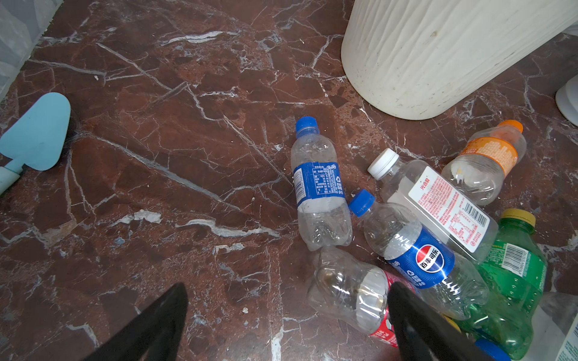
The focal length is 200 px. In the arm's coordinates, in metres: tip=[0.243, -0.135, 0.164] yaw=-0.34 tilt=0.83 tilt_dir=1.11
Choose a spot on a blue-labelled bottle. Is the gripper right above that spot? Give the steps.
Blue-labelled bottle: pixel (324, 217)
Spot straight below the gripper: (268, 274)
Gap right in the image ~ 0.052 m
Gap up in the image ~ 0.053 m
Image right, in the arm's axes = (cos(yaw), sin(yaw)) = (cos(-0.34), sin(-0.34)) = (0.943, -0.333)
Image up, in the arm's axes = (-sin(yaw), cos(yaw)) = (0.333, 0.943)
Move = gap right * image right + gap up * image up = 0.052 * (0.943, -0.333) + 0.053 * (0.333, 0.943) = (0.067, 0.033) m
Target = tip + move = (0.243, -0.135) + (0.067, 0.033) = (0.310, -0.102) m
Length of the move = sqrt(0.067**2 + 0.033**2) = 0.075 m
Lined up (within 0.02 m)? 0.075 >= 0.02, so no
